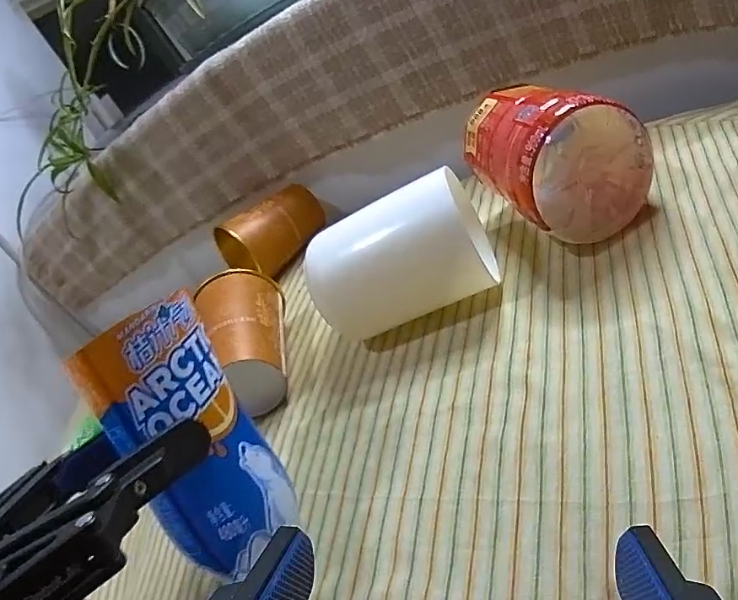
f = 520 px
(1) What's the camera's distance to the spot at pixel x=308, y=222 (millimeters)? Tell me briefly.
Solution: Its depth is about 456 millimeters.
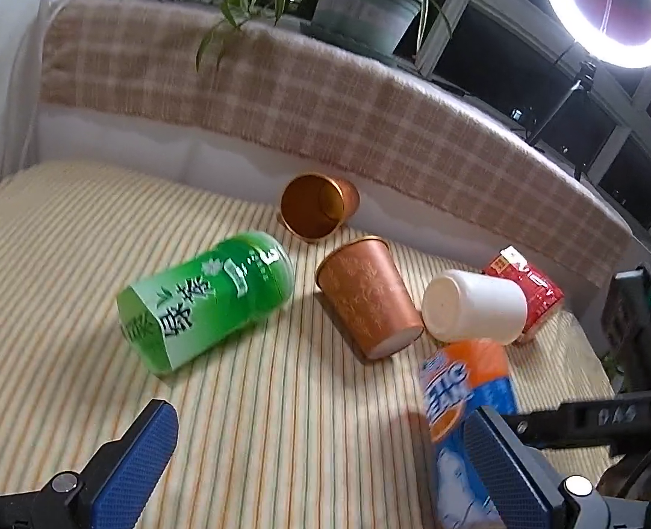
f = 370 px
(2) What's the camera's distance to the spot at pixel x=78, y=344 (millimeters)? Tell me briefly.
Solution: Its depth is about 203 millimeters.
